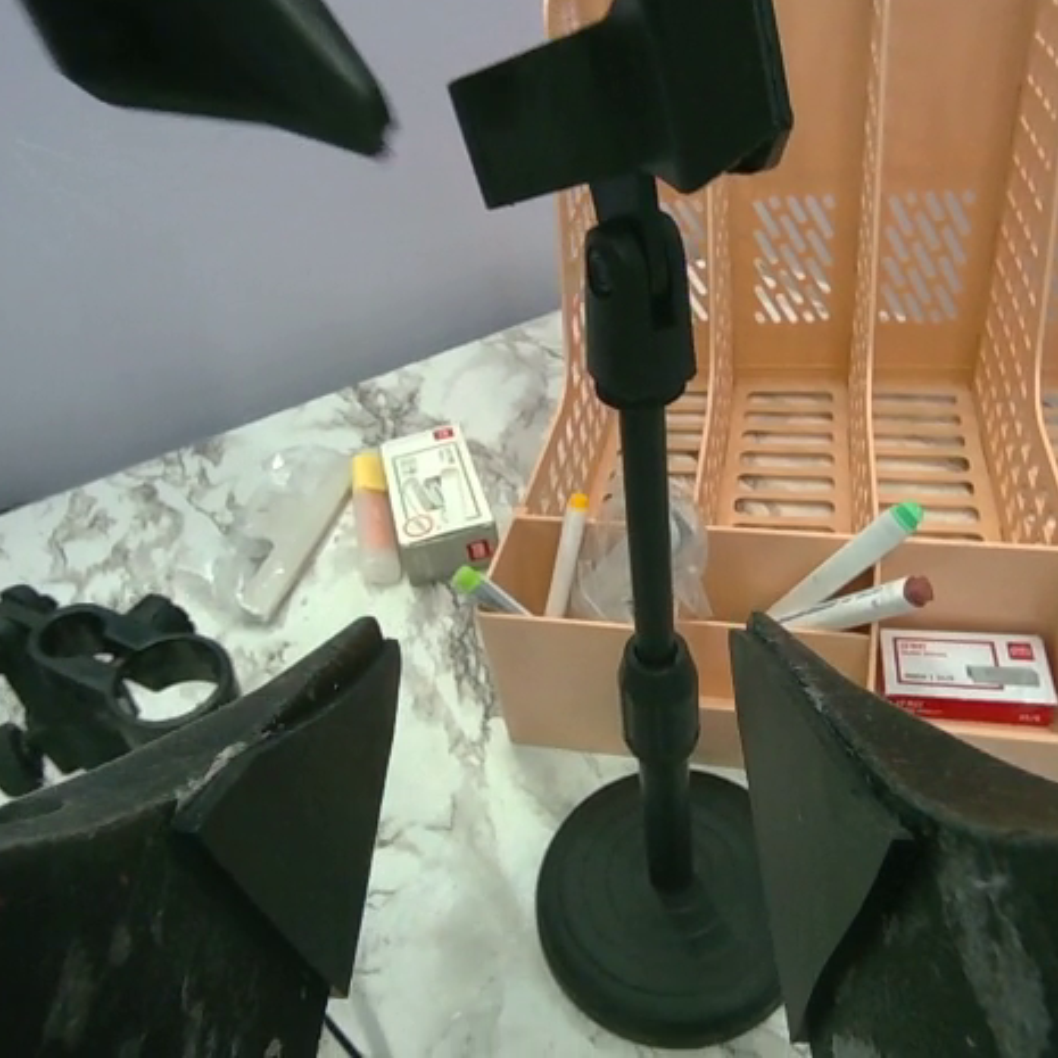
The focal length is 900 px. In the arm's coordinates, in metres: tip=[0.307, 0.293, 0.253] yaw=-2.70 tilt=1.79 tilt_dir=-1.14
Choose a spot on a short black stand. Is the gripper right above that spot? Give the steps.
Short black stand: at (651, 911)
Going straight down, the gripper lands: below the image
Offset right in the image ~ 0.011 m
Offset up in the image ~ 0.071 m
Image right, in the arm's axes = (cos(yaw), sin(yaw)) = (cos(-2.70), sin(-2.70)) = (-0.904, -0.427)
Image up, in the arm's axes = (-sin(yaw), cos(yaw)) = (0.427, -0.904)
Move = offset right * image right + offset up * image up = 0.011 * (-0.904, -0.427) + 0.071 * (0.427, -0.904) = (0.020, -0.069) m
Goal = tip + move = (0.307, 0.293) + (0.020, -0.069) = (0.327, 0.224) m
Distance to move = sqrt(0.020**2 + (-0.069)**2) = 0.072 m
Lined up (within 0.02 m)? 0.072 >= 0.02, so no
